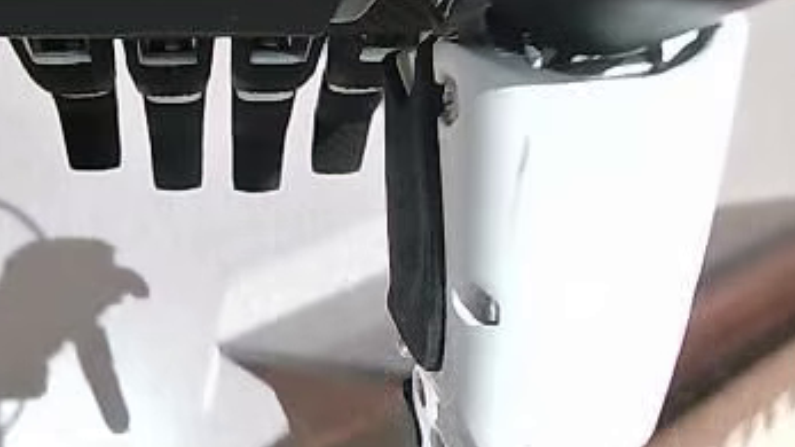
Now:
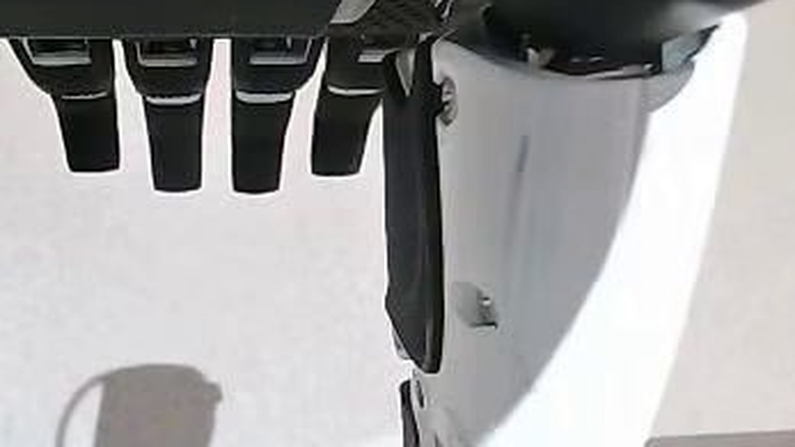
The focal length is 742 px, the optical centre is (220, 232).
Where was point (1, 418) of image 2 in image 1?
out of view
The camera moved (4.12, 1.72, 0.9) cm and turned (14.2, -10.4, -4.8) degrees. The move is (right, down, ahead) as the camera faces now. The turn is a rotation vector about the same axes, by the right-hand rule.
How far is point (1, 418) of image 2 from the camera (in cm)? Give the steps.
Match in image 1: out of view, so can't triangulate
Depth by eye: about 58.0 cm
